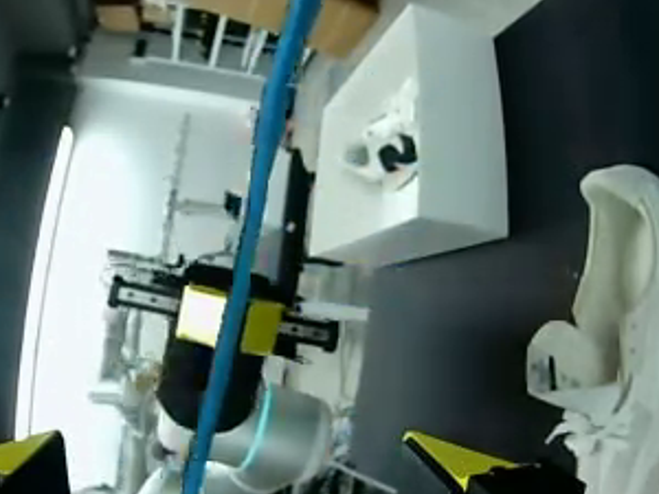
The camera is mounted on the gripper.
distance point (548, 170) and point (420, 3)
Give it in m.
About 2.42 meters

Could you check which is nearer to the camera, point (447, 490) or point (77, 468)?
Point (447, 490)

delta depth point (548, 170) vs point (602, 431), in m?
About 0.22 meters

